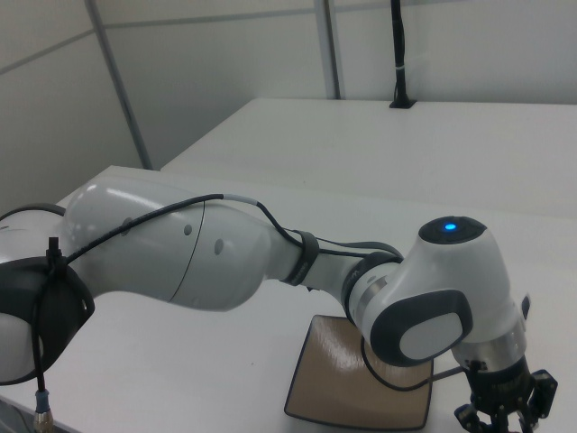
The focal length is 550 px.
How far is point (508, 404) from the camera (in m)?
0.69
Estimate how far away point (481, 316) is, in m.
0.60
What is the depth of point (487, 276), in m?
0.58
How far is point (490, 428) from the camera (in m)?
0.72
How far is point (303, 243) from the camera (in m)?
0.64
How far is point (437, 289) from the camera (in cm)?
57.6
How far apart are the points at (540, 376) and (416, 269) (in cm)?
26.5
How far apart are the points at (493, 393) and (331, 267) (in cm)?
24.5
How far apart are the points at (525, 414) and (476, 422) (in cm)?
6.3
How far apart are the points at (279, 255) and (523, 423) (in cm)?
41.4
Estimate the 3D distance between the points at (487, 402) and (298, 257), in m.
0.30
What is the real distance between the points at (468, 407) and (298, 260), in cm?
29.7
